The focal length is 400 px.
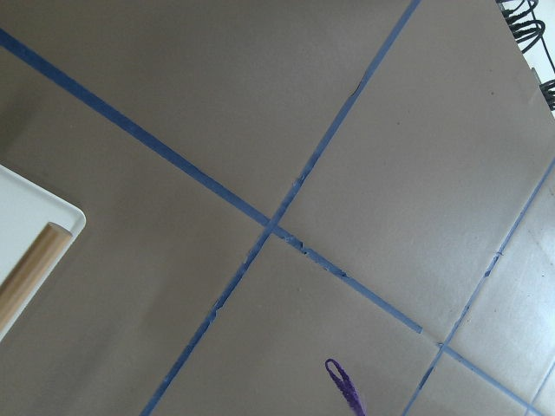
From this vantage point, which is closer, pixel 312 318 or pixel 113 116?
pixel 113 116

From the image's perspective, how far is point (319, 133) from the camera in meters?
0.424

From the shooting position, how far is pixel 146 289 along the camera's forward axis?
1.205 ft

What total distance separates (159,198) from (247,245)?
0.339 feet

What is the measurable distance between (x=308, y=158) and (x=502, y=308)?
0.503m

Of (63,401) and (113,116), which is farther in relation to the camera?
(63,401)

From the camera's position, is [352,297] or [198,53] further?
[352,297]

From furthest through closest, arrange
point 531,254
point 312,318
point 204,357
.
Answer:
point 531,254, point 312,318, point 204,357

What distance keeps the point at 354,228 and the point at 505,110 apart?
30.2 cm

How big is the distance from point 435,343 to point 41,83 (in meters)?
0.606

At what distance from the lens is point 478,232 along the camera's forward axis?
610mm

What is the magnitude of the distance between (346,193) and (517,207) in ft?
1.180

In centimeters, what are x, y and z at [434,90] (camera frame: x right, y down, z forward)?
(19.1, -14.7, 49.5)

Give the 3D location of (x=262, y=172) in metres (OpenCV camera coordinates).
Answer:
(-0.016, -0.038, 0.401)

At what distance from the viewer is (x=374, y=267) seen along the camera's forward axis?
1.680 feet

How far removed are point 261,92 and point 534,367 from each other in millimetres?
819

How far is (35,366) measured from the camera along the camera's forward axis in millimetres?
334

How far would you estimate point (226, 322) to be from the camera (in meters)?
0.419

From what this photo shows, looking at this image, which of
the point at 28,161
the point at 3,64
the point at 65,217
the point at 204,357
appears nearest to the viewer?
the point at 3,64

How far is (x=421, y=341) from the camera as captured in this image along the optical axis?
0.600 m

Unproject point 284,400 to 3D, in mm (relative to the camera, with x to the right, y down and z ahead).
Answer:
(7, 229, 485)

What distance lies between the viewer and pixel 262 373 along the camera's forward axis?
0.458 metres

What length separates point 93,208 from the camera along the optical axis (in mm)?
329
